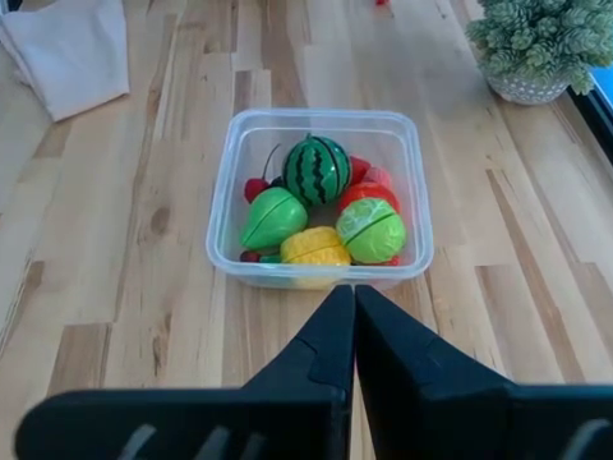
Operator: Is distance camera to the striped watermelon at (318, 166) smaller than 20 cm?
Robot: No
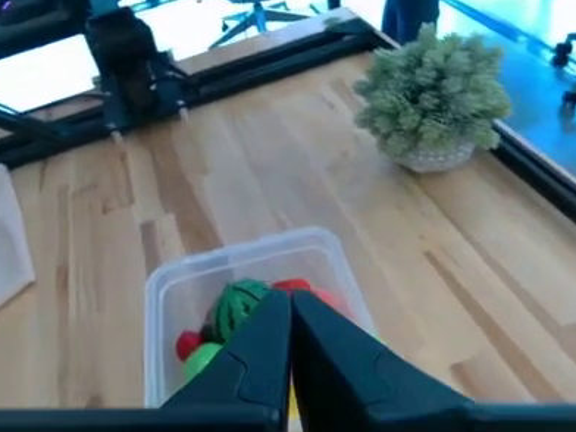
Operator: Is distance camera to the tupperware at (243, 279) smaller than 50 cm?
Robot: Yes
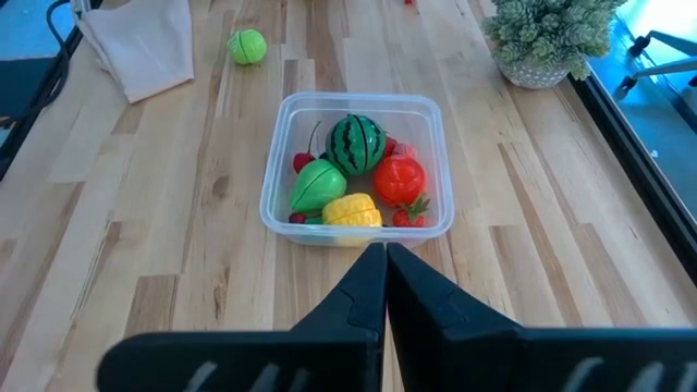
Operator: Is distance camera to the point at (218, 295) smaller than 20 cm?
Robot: No
